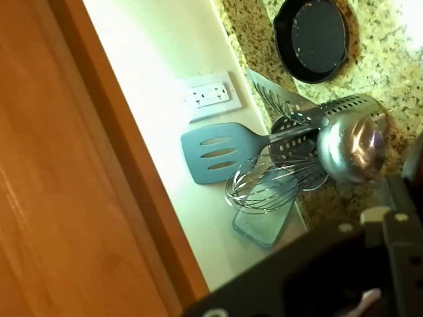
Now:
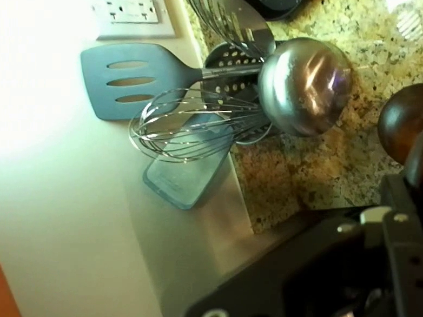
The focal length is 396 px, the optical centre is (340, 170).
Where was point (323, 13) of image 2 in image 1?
[357, 71]
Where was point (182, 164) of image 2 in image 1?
[264, 214]
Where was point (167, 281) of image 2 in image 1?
hidden
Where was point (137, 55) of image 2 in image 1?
[221, 132]
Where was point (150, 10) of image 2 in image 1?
[222, 91]
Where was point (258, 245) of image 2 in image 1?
hidden
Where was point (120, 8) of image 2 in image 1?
[202, 95]
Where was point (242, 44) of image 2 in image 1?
[302, 121]
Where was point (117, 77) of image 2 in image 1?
[208, 151]
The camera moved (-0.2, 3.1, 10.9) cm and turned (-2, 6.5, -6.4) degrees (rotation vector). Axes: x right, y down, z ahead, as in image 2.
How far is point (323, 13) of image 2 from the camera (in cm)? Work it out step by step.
In image 1: (357, 71)
Lens distortion: small
Without the rotation = (357, 71) rotated by (2, -6.5, 6.4) degrees = (324, 56)
Shift in y = 56 − 13 = 43 px
Pixels from centre = 56 − 170 = -114 px
Depth = (focal length × move down − pixels from centre × move ahead) ÷ shift = (396 × 3.1 − (-114) × 10.9) ÷ 43 = (1227.6 − (-1242.6)) ÷ 43 = 2470.2 ÷ 43 = 57.4 cm
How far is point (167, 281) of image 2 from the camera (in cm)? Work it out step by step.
In image 1: hidden, so can't triangulate
Depth by eye ≈ 49.6 cm
